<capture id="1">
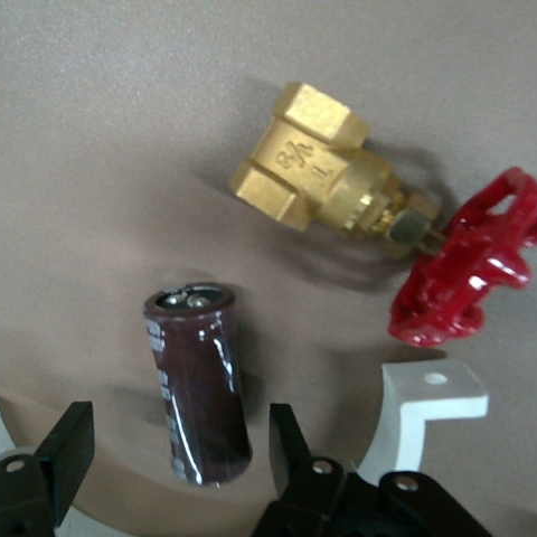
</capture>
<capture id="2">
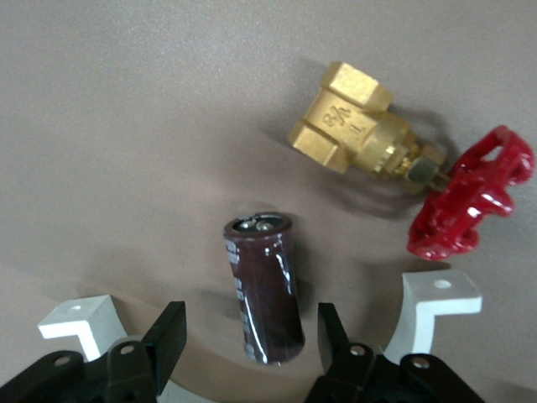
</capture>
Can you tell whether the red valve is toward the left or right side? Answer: Right.
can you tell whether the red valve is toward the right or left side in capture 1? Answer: Right.
